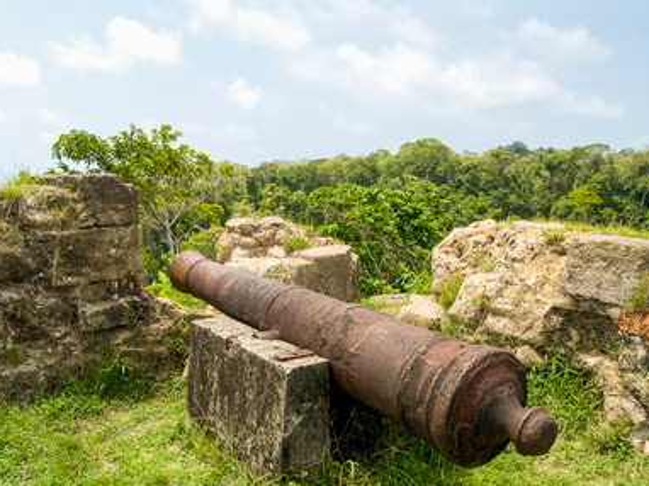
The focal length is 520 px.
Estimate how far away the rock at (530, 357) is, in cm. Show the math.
Endpoints: (518, 346), (540, 366)
Physical size: about 23.0 cm
Size in pixels = sqrt((540 - 518)^2 + (366 - 346)^2) = 30 px
Depth = focal length * physical size / size in pixels = 520 * 23.0 / 30 = 398.7 cm
